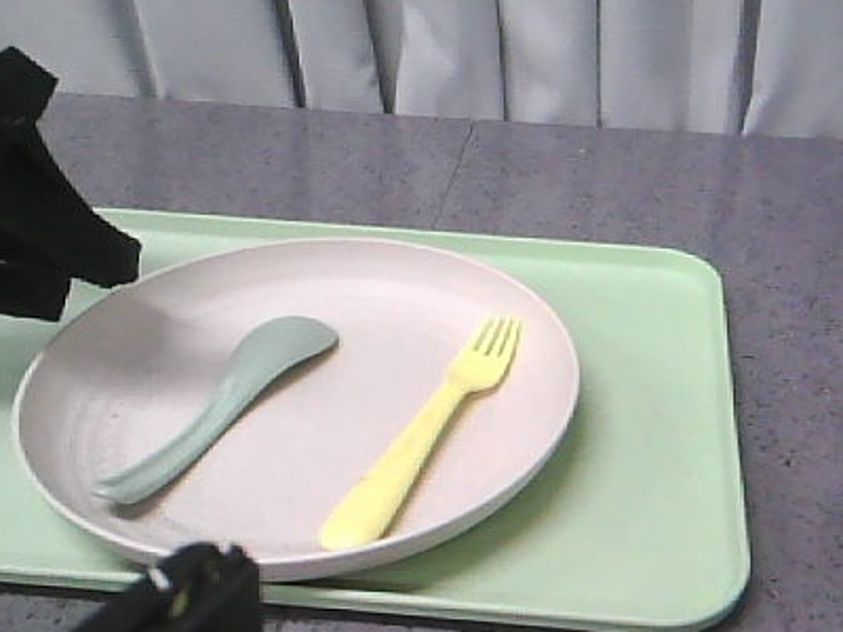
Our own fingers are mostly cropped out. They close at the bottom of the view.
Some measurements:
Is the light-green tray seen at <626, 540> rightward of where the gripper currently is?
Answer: yes
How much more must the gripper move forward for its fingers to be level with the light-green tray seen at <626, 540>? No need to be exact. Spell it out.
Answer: twenty-five centimetres
